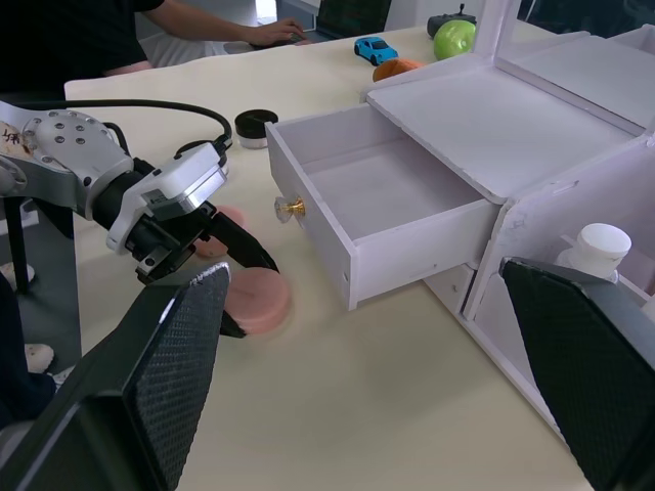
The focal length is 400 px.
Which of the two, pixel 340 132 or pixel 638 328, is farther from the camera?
pixel 340 132

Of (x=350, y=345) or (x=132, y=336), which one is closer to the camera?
(x=132, y=336)

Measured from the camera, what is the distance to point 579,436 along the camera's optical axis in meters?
0.072

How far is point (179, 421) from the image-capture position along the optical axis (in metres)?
0.068

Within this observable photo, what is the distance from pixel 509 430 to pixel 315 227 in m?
0.171

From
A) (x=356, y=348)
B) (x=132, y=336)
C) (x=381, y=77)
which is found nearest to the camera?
(x=132, y=336)

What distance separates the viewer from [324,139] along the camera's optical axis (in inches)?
12.64

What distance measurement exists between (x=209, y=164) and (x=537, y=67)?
0.268 metres

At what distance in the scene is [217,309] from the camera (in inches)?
3.53

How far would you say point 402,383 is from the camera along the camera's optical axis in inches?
10.35

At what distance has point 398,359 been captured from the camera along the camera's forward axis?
10.85 inches

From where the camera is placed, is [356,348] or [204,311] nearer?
[204,311]

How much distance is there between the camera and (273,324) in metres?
0.297

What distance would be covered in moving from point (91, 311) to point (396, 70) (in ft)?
1.560

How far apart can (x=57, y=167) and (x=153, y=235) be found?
7.7 cm

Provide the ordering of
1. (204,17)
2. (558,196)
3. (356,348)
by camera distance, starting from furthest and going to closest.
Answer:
(204,17), (356,348), (558,196)

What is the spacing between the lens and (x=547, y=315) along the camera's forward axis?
82mm

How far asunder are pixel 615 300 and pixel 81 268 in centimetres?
37.7

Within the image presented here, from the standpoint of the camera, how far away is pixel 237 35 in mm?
1027

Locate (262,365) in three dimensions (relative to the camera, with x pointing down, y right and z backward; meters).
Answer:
(0.085, -0.044, -0.273)

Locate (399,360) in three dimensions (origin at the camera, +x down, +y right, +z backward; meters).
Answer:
(0.082, 0.050, -0.276)

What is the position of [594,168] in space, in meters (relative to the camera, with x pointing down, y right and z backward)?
(-0.043, 0.157, -0.232)

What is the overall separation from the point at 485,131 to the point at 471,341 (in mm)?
147
